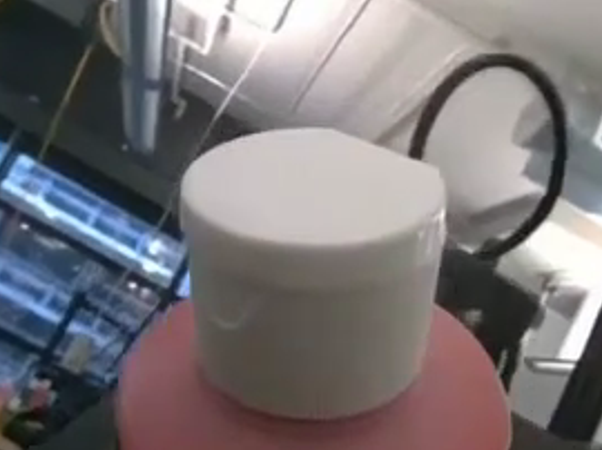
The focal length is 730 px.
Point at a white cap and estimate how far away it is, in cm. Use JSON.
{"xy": [315, 210], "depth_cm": 6.9}
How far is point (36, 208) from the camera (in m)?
4.589
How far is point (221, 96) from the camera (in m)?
4.694
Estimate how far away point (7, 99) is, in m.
4.627
